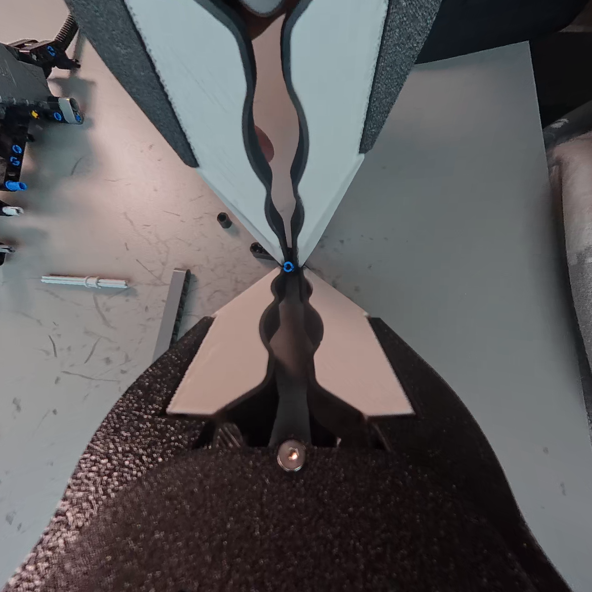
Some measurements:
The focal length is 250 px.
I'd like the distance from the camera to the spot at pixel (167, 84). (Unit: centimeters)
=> 7.2 centimeters.
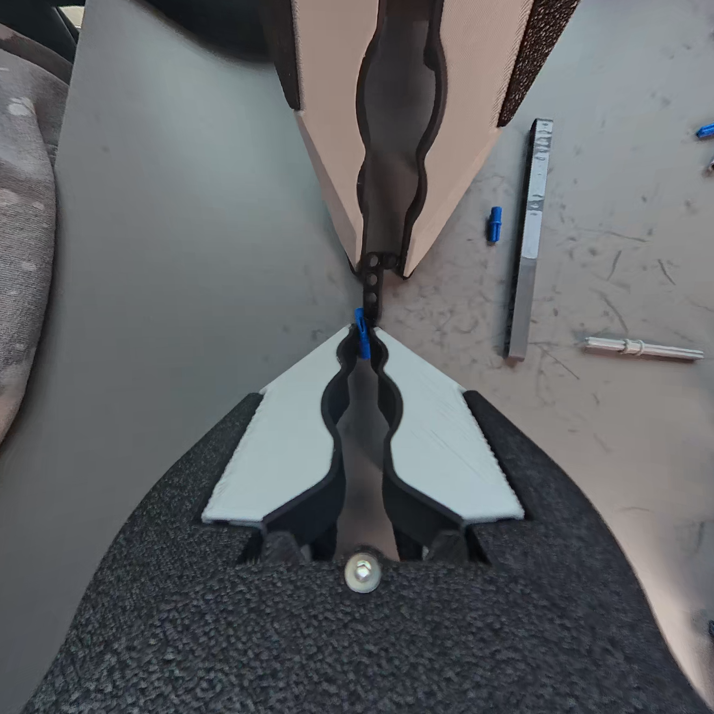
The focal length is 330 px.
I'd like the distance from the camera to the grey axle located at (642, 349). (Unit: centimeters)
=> 14.6 centimeters.
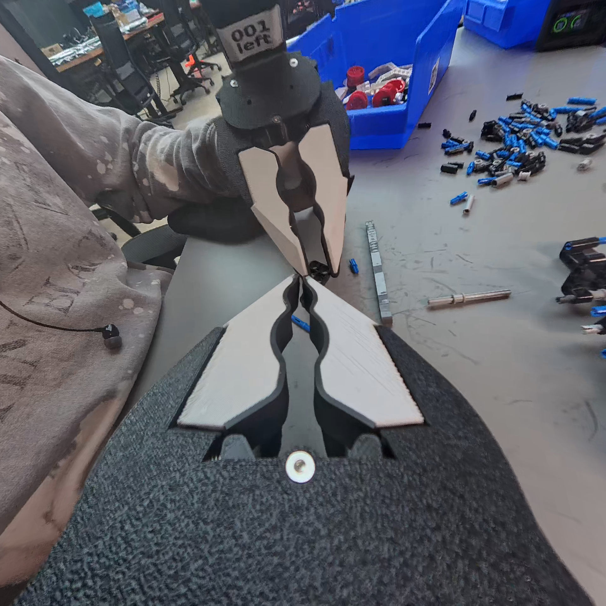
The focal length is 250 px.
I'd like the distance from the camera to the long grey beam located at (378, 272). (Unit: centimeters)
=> 21.9 centimeters.
